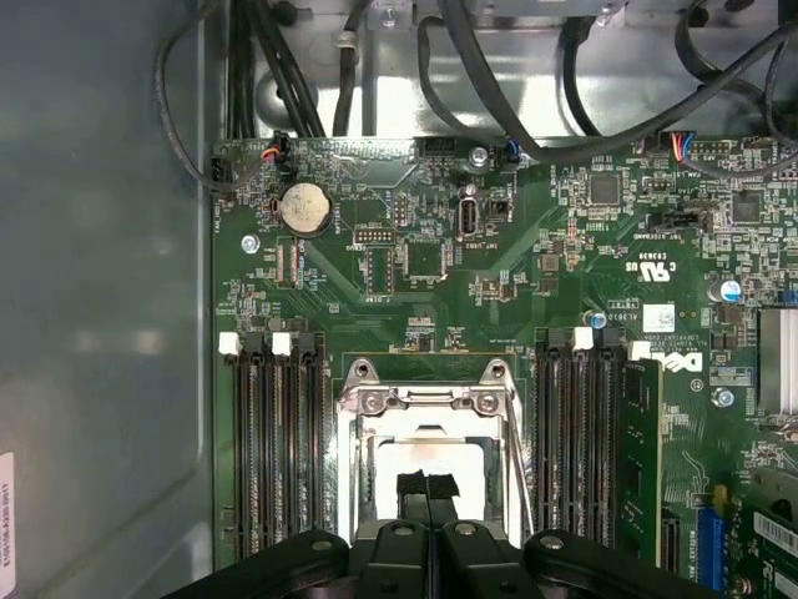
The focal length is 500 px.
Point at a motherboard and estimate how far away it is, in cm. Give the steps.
Pixel: (564, 337)
Endpoints: (215, 367), (789, 367)
Size in pixels = 789 - 215 = 574 px
Physical size ≈ 23.0 cm
Depth = focal length * physical size / size in pixels = 500 * 23.0 / 574 = 20.0 cm
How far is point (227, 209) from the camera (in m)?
0.207
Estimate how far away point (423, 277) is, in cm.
20.5
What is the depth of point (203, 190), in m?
0.201
